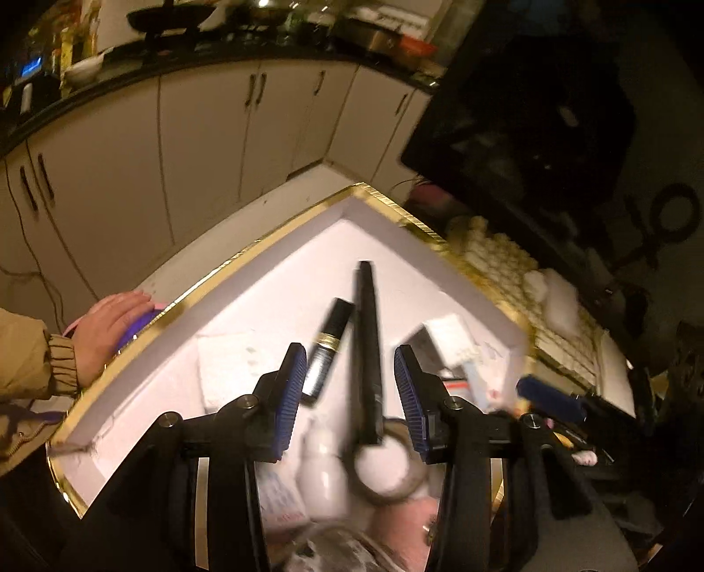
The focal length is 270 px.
Operator: Distance to point column 181, row 177 exceeds distance to point column 353, row 278 by how much? Use a full sentence.
Robot: With point column 353, row 278 set to zero depth, point column 181, row 177 sits at 50.6 centimeters.
Operator: How far off is point column 125, row 315 from whoever took this picture? Use a full sentence.
Robot: Measured from the camera, point column 125, row 315 is 22.8 centimeters away.
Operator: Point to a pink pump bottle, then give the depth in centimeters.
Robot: I can't answer that: there isn't a pink pump bottle in the photo.
